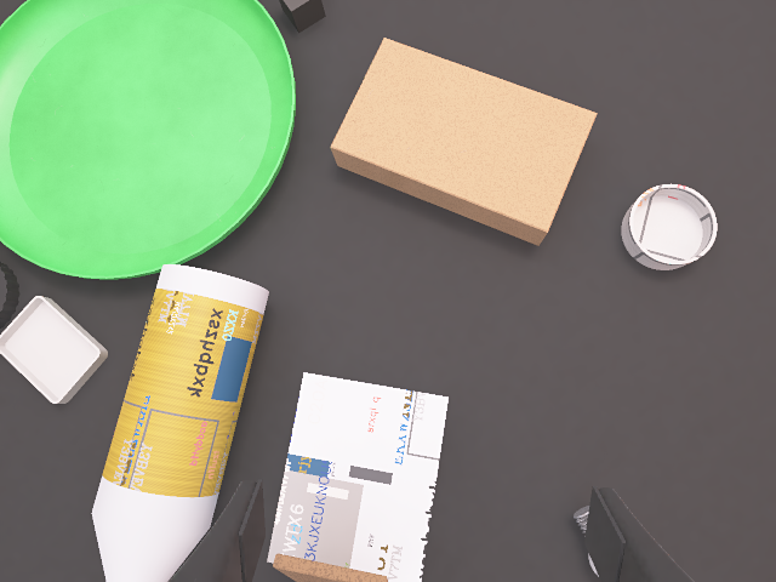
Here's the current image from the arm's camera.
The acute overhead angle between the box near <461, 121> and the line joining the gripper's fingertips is 23°.
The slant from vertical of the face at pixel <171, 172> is 90°.
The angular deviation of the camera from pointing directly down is 12°.
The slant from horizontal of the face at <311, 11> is 90°.
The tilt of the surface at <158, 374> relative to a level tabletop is 8°.
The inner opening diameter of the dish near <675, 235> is 4.9 cm.
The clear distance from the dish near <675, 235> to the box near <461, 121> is 4.3 cm.
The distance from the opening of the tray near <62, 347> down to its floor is 0.8 cm.
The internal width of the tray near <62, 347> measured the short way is 4.3 cm.
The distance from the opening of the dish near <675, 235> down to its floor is 1.4 cm.
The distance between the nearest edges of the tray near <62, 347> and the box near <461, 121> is 20.3 cm.
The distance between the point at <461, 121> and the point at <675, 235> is 15.8 cm.
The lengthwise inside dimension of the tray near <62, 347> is 6.2 cm.
